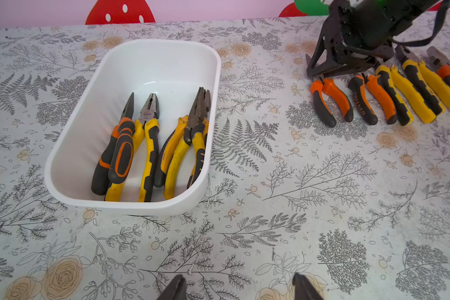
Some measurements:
1. How far must you still advance to be level with the white plastic rectangular storage box seen at (166, 68)? A rough figure will do.
28 cm
2. For alignment with the white plastic rectangular storage box seen at (166, 68), what lateral step should the arm take? A rough figure will do.
left: 12 cm
